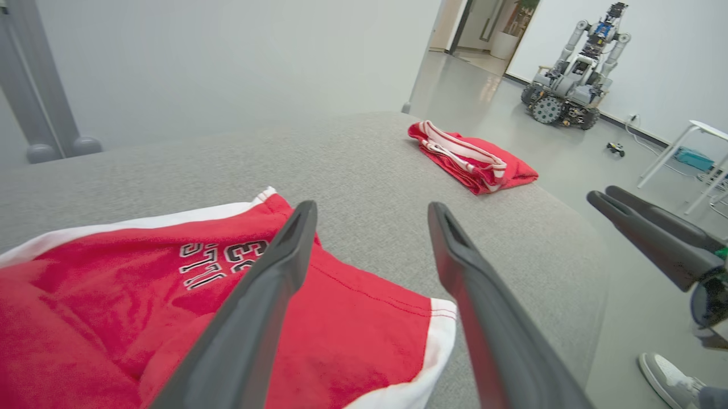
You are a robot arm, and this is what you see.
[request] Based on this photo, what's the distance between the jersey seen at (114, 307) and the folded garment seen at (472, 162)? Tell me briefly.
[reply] Just about 41.5 centimetres.
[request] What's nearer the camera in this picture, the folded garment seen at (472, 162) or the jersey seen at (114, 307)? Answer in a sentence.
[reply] The nearer one is the jersey.
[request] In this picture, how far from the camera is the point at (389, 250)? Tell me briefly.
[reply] About 26.5 centimetres.
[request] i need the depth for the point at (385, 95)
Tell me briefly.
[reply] Roughly 98.8 centimetres from the viewpoint.
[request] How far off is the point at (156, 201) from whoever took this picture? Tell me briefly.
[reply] Maybe 24.4 centimetres.
